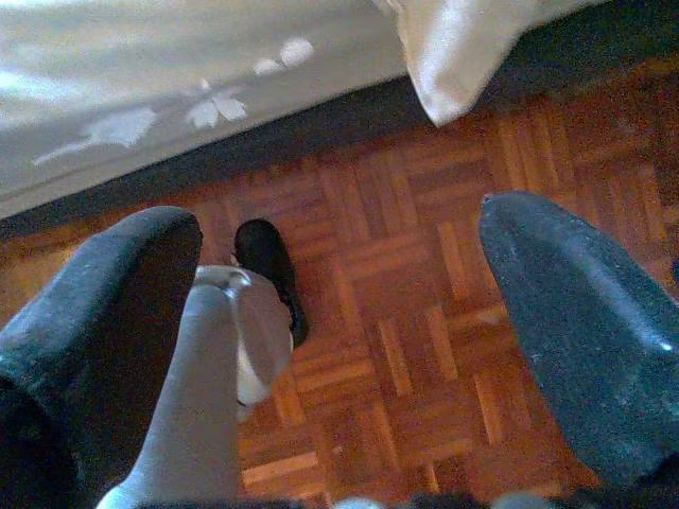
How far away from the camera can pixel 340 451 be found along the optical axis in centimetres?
69.6

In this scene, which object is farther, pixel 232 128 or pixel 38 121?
pixel 232 128

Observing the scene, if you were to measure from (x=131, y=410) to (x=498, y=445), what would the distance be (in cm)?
76.0

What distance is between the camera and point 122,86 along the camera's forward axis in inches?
9.27

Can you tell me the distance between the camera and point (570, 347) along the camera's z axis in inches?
2.73

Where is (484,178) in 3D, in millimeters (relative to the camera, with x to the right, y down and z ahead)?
(222, -106, 656)

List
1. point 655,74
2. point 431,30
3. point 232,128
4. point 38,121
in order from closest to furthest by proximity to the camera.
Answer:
point 431,30 → point 38,121 → point 232,128 → point 655,74

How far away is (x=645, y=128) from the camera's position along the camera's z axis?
2.160 ft

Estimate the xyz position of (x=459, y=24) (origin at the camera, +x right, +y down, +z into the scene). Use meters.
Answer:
(0.047, -0.086, 0.165)

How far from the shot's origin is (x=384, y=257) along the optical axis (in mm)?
665

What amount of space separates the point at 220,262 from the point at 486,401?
1.570 feet

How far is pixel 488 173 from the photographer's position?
655 millimetres

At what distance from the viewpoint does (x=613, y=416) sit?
61 mm

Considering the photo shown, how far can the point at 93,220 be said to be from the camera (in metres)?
0.63

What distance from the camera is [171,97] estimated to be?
0.26m

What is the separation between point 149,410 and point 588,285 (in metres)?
0.07

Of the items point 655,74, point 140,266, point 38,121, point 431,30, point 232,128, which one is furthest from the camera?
point 655,74

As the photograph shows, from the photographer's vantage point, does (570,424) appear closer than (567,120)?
Yes

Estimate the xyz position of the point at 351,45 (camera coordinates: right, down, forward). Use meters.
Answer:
(0.008, -0.126, 0.266)

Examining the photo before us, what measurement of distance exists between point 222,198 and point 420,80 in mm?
492

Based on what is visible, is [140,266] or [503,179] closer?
[140,266]

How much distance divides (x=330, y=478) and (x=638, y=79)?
78.9 cm

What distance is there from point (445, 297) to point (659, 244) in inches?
13.96
